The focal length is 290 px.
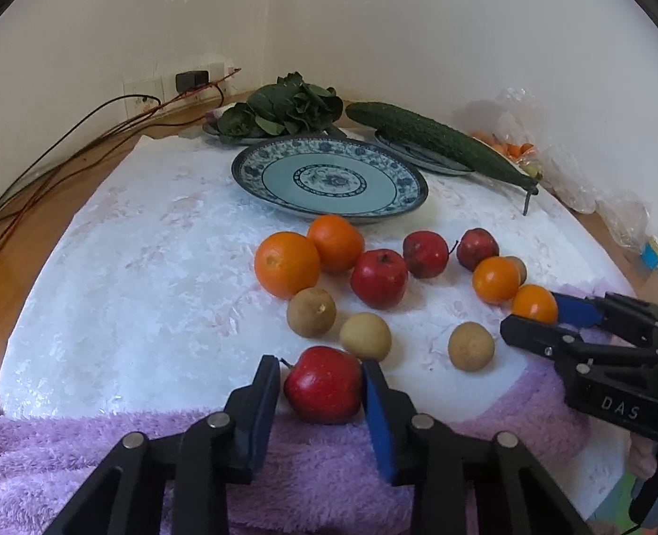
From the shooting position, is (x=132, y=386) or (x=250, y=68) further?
(x=250, y=68)

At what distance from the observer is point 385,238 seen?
0.21 metres

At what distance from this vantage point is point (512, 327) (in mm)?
145

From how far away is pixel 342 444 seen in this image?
0.10m

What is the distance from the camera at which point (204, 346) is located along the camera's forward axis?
129 millimetres

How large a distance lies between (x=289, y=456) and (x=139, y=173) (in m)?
0.31

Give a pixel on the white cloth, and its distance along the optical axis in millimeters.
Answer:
(141, 277), 155 millimeters

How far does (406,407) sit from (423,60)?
0.67 meters

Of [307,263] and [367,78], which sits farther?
[367,78]

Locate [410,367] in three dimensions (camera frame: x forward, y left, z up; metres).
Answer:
(0.135, -0.042, -0.050)

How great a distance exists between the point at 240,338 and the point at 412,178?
22.0 centimetres

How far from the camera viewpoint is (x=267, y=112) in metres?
0.30

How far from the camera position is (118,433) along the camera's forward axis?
0.267 ft

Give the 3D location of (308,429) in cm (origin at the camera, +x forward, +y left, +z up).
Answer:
(10.5, 0.8, -6.6)

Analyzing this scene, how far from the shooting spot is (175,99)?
385 mm

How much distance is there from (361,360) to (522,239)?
0.24 m

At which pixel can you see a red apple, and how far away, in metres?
(323, 385), 0.097 metres

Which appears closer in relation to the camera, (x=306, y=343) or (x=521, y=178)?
(x=306, y=343)

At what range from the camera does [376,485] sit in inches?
3.43
